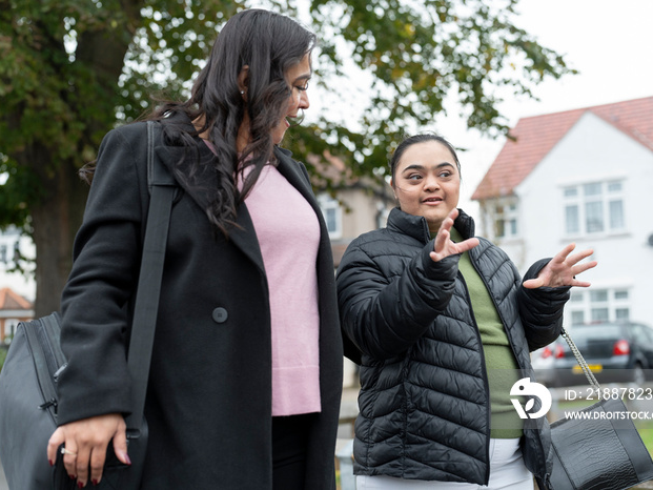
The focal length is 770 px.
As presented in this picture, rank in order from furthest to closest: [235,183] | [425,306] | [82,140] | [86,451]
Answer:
[82,140] → [425,306] → [235,183] → [86,451]

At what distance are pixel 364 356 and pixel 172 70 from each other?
812 centimetres

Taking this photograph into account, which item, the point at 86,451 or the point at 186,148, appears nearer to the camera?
the point at 86,451

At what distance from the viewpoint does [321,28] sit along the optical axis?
10.3 meters

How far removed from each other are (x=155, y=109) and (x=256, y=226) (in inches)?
19.1

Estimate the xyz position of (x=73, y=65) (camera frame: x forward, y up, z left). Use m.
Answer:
(9.06, 2.12, 2.99)

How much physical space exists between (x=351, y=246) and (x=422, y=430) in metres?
0.71

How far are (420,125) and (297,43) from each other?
8489 millimetres

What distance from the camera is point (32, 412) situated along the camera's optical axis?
1.71 m

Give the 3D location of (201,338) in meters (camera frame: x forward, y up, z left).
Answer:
(1.82, -0.22, 0.30)

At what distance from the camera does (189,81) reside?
1006cm

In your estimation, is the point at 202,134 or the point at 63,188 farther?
the point at 63,188

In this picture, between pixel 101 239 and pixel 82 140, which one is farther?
pixel 82 140

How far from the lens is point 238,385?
183cm

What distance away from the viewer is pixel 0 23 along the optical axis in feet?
27.5

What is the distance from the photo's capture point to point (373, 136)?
34.4 ft

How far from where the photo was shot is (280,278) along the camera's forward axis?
1.97 meters

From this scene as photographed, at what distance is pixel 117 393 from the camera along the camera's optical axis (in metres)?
1.63

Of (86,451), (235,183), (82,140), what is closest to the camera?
(86,451)

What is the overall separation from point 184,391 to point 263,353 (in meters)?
0.21

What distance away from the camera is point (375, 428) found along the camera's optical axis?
257 cm

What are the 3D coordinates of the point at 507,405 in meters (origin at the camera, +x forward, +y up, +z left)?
(2.62, -0.55, -0.62)

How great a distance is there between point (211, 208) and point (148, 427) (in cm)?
53
